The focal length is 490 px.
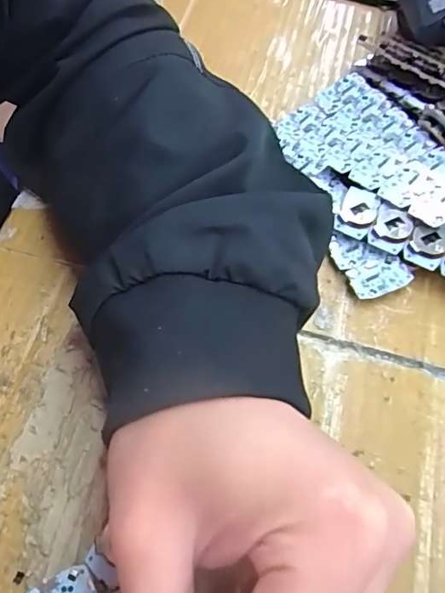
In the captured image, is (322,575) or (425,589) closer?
(322,575)

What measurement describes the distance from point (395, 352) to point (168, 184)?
0.137 metres

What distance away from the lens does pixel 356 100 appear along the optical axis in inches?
11.91

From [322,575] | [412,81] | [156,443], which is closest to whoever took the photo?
[322,575]

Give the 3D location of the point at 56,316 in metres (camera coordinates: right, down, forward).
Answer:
(-0.085, 0.009, 0.236)

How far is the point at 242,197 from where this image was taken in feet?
0.622

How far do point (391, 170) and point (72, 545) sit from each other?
23.9 centimetres

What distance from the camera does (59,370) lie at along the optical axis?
22.4 cm

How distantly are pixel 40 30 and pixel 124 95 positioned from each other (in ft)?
0.162

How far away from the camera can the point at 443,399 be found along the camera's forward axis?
242mm

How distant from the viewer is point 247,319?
0.588 feet

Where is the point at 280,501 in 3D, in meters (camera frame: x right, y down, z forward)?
(0.012, 0.050, 0.128)

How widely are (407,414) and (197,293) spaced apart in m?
0.124

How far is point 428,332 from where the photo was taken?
257mm

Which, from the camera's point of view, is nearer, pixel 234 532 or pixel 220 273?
pixel 234 532

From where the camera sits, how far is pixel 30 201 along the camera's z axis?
265 mm

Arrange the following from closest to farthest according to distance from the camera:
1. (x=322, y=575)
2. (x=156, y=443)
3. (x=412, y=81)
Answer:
(x=322, y=575) → (x=156, y=443) → (x=412, y=81)

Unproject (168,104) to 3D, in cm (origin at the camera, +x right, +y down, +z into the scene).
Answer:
(-2.5, -8.6, 21.0)

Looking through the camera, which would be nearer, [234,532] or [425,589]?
[234,532]

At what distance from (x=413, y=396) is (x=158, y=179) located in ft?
0.495

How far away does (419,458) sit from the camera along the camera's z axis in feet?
0.752

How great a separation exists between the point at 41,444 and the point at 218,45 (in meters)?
0.300

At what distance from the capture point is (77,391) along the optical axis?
222mm
